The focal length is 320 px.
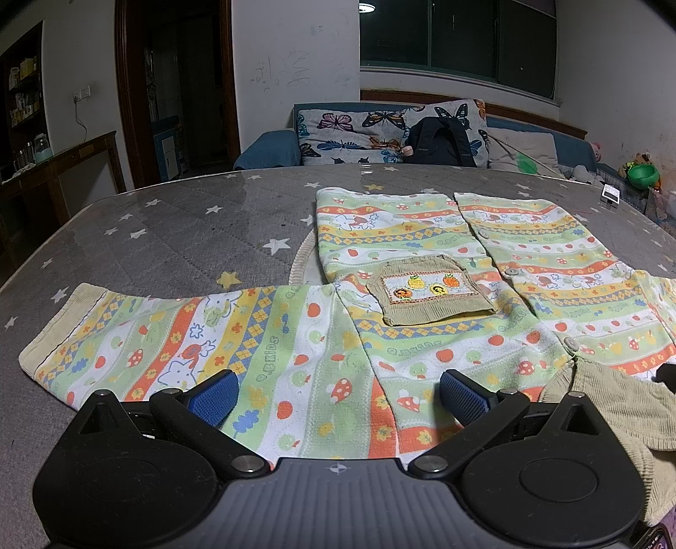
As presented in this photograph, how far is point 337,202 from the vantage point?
0.318 meters

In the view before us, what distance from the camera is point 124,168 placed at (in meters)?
1.743

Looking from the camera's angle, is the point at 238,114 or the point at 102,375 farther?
the point at 238,114

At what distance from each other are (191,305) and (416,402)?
146 mm

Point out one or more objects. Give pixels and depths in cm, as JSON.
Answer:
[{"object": "table", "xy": [169, 228], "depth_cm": 31.5}, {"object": "tan pocket", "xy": [427, 296], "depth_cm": 19.3}]

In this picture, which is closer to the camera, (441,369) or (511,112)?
(441,369)

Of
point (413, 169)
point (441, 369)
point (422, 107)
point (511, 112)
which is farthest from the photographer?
point (511, 112)

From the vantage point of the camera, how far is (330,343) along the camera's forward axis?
0.539 feet

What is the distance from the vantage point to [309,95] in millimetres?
1637

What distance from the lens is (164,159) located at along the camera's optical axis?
8.227ft

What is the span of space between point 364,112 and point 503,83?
5.629 feet

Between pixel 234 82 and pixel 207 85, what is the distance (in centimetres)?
202.3

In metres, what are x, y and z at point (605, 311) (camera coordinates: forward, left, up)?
(0.169, -0.195, -0.010)

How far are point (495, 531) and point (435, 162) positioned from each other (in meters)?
1.554

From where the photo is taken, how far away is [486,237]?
0.875ft

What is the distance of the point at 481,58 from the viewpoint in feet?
6.485

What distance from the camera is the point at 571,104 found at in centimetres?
188.9

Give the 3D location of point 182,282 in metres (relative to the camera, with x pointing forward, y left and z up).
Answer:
(0.229, 0.127, 0.012)
